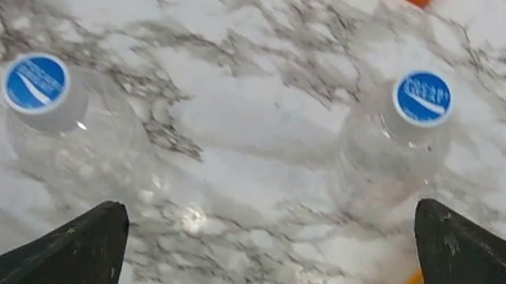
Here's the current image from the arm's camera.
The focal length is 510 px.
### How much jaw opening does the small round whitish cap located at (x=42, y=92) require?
3.7 centimeters

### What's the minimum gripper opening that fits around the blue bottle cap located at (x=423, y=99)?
3.0 centimeters

